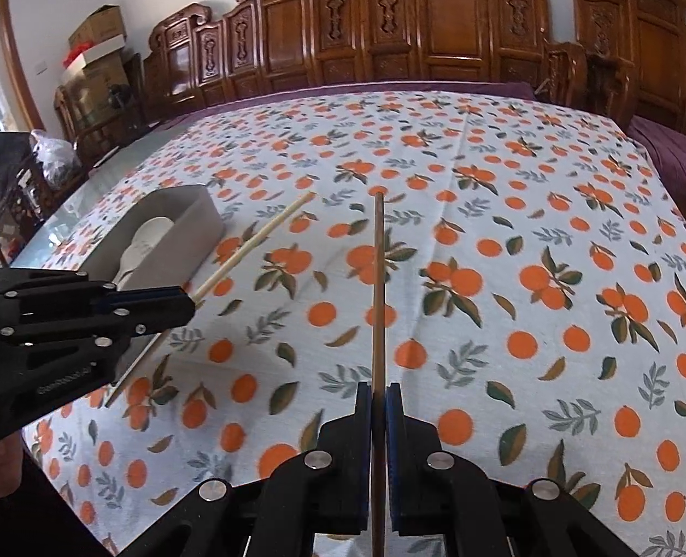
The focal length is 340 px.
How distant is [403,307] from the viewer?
0.23m

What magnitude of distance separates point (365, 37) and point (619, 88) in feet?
3.10

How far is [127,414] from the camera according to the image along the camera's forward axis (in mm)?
208

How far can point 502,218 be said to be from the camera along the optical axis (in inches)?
10.93

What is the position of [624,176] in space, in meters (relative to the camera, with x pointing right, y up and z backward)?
(0.354, 0.145, -0.307)

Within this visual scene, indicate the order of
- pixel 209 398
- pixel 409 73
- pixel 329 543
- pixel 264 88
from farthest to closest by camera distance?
pixel 264 88 → pixel 409 73 → pixel 209 398 → pixel 329 543

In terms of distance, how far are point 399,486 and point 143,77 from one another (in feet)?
7.88

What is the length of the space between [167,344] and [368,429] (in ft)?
0.73

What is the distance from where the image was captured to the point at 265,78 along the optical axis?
133.6 centimetres

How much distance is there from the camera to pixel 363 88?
1.09 m

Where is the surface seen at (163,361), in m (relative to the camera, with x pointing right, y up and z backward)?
(-0.146, -0.062, -0.238)

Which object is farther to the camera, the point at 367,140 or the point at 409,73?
the point at 409,73

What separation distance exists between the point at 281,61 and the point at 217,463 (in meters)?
1.56

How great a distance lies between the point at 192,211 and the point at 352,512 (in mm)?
294

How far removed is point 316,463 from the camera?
7.4 centimetres

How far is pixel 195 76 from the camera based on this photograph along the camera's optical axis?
4.783 feet

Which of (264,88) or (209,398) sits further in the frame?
(264,88)

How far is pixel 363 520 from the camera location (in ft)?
0.20

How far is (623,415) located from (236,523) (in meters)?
0.21

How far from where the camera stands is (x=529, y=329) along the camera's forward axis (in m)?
0.20

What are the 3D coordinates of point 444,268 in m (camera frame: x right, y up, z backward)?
(0.076, 0.008, -0.247)

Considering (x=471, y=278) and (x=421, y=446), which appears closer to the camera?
(x=421, y=446)

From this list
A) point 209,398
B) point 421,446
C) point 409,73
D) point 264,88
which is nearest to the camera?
point 421,446
